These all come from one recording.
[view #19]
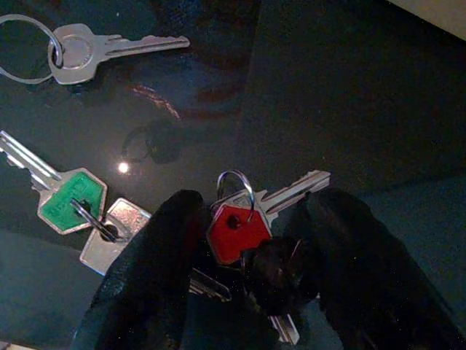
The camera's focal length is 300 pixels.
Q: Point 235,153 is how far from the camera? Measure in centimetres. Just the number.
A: 12.0
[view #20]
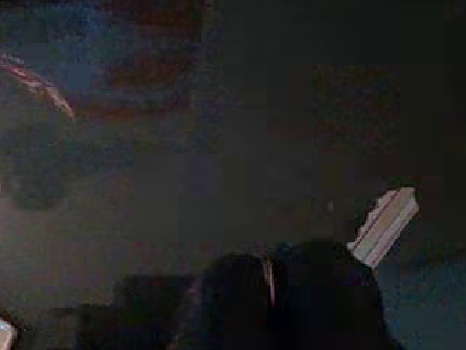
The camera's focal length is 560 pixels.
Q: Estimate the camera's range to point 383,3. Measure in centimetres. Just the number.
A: 13.6
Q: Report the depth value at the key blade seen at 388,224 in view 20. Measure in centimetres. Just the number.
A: 12.3
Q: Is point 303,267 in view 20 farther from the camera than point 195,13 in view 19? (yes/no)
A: no
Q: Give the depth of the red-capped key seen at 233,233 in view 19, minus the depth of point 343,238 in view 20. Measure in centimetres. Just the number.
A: -2.0
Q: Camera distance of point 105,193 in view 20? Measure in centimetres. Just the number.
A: 11.8
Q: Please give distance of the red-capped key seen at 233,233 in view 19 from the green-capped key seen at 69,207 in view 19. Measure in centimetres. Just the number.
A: 6.1
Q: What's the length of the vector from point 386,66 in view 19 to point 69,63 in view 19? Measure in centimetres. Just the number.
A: 13.4
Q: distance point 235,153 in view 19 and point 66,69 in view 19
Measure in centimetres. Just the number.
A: 7.7
